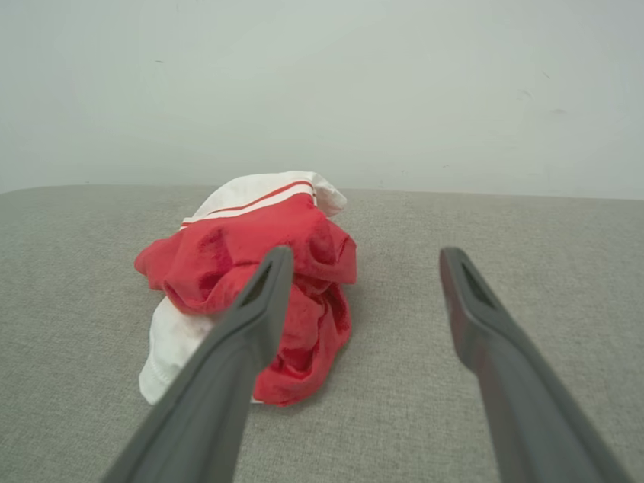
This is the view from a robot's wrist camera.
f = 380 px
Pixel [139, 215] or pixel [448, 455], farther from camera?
Pixel [139, 215].
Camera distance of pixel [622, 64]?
46.4 centimetres.
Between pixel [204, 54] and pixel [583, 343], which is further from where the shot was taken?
Pixel [204, 54].
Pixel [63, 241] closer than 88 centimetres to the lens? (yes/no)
Yes.
